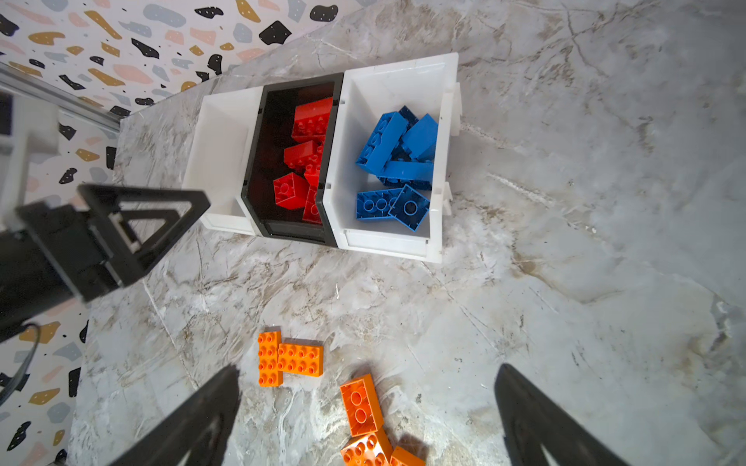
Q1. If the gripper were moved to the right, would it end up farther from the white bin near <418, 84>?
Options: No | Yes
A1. No

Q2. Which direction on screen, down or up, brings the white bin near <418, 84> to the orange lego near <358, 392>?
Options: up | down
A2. down

